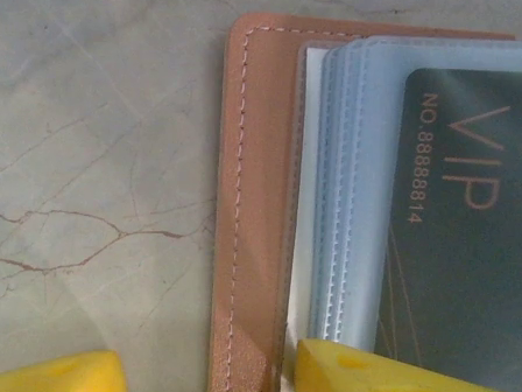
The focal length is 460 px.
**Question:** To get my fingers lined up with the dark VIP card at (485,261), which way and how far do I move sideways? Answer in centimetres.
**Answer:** Approximately 5.7 centimetres to the right.

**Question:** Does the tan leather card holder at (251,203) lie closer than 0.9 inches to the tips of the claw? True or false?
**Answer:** false

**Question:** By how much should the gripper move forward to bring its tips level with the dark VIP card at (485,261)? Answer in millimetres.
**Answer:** 8 millimetres forward.

